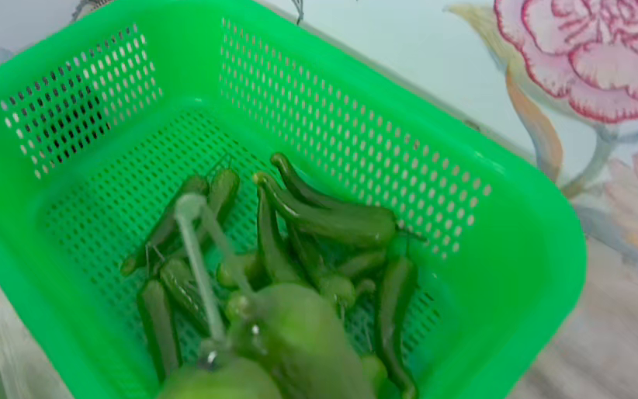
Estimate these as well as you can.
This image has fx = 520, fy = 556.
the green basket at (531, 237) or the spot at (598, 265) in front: the green basket at (531, 237)
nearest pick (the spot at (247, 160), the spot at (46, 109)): the spot at (46, 109)
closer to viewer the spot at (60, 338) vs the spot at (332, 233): the spot at (60, 338)
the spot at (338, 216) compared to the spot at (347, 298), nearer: the spot at (347, 298)
